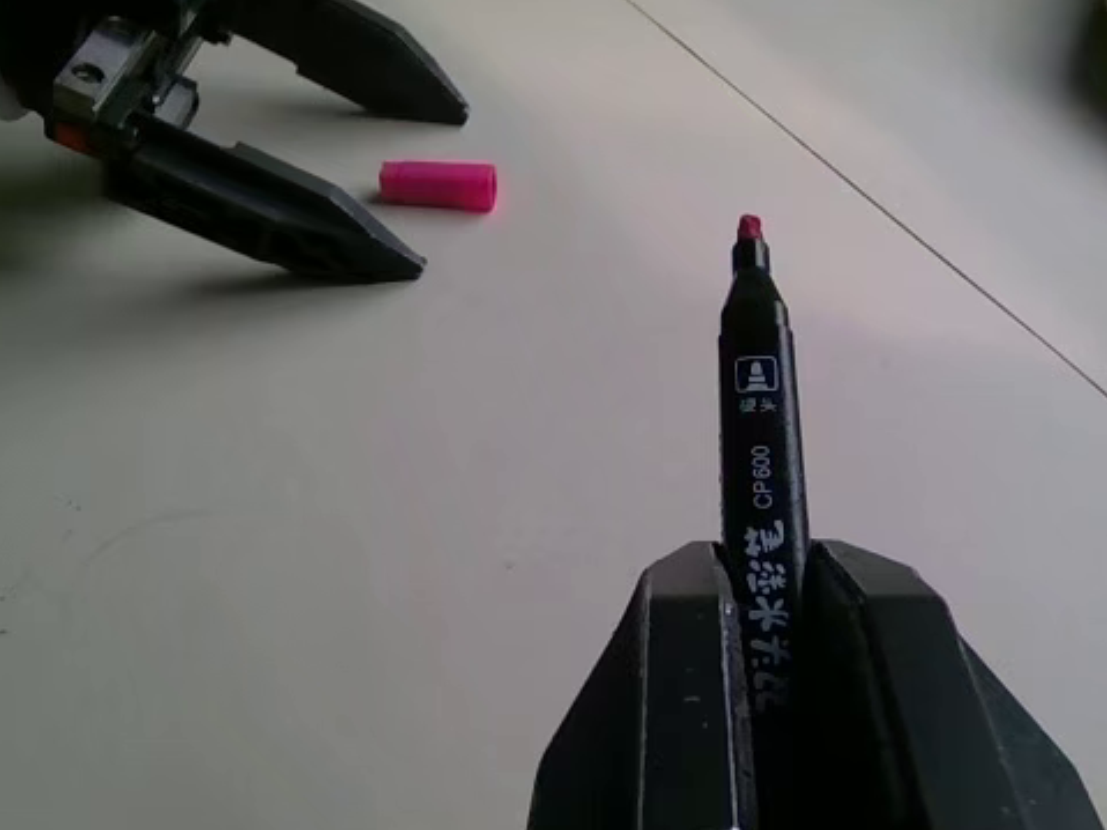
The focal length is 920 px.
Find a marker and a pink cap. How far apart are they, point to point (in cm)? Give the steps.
Marker: at (766, 519), depth ≈ 9.2 cm
Pink cap: at (410, 183), depth ≈ 27.4 cm
Difference in the image plane ≈ 13.1 cm
Depth difference = 27.4 - 9.2 = 18.2 cm
Total distance = √(difference in the image plane² + depth difference²) = √(13.1² + 18.2²) = 22.4 cm
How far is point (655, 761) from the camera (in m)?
0.061
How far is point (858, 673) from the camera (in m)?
0.068
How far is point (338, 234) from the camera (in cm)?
24.2
